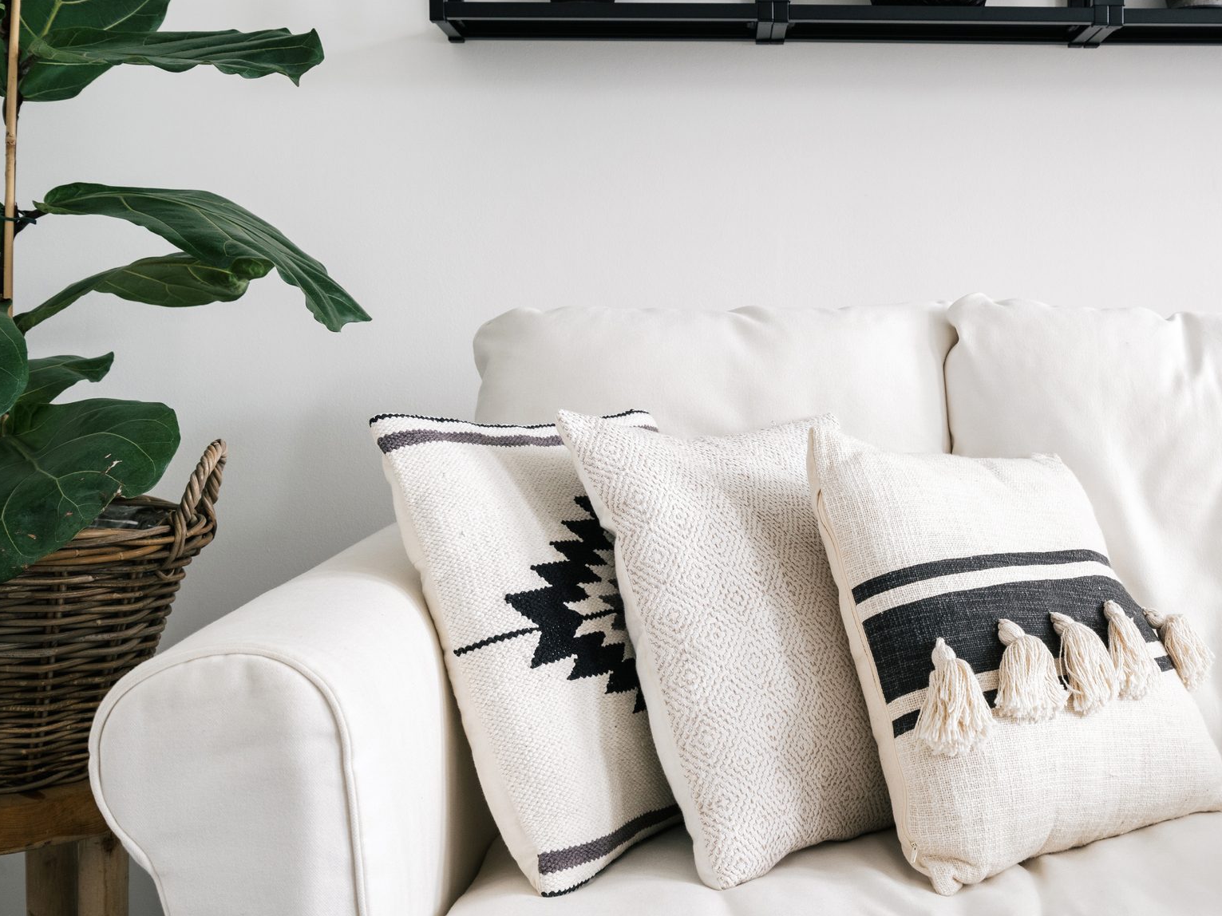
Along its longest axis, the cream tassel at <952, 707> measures 0.1 m.
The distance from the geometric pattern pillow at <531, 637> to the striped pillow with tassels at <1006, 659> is 0.4 m.
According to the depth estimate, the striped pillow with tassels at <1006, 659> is 1.3 m from the camera.
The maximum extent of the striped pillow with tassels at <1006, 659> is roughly 0.5 m.
